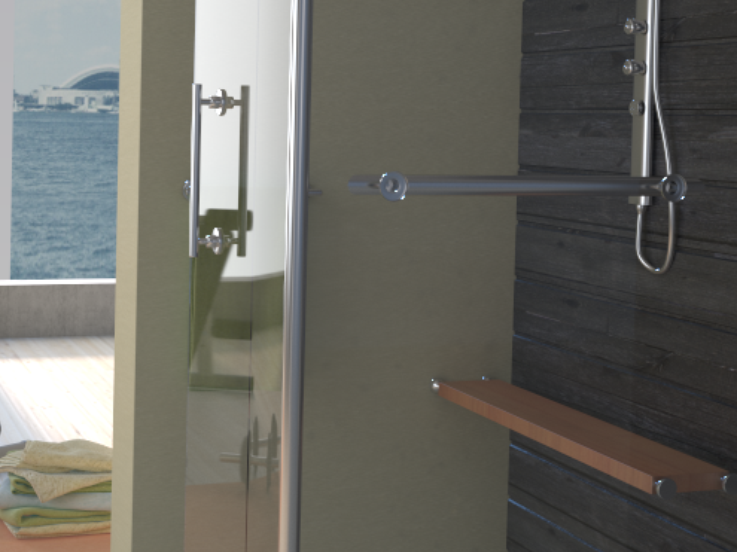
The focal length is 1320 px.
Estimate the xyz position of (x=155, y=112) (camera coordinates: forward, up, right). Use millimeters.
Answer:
(2690, 338, -439)

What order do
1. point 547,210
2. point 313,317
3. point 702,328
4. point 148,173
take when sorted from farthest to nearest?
point 148,173 → point 702,328 → point 547,210 → point 313,317

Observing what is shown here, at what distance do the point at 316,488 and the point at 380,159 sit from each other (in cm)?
50

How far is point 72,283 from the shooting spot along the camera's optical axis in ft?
21.2

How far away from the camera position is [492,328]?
82.1 inches

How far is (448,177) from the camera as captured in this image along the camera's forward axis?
2.03 metres

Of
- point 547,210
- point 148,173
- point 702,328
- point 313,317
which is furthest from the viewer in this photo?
point 148,173

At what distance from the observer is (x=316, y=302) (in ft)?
6.45

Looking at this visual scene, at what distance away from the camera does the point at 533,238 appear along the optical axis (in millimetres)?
2097

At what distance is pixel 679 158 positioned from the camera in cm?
219

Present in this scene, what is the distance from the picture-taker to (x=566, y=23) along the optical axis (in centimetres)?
208

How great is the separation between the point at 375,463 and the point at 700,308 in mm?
609

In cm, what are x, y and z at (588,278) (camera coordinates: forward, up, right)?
(214, 0, 34)

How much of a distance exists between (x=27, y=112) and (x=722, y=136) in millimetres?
35637

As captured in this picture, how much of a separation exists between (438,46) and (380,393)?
1.74 ft

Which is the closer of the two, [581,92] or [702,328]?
[581,92]

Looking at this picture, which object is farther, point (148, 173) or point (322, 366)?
point (148, 173)

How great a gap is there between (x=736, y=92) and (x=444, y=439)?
0.74 metres

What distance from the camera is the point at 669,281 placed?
7.23 ft

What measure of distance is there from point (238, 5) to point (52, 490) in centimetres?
172

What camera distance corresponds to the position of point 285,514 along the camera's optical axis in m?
1.99

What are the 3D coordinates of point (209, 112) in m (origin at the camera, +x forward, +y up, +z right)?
(2.31, 0.29, -0.28)

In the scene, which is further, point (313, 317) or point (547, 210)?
point (547, 210)
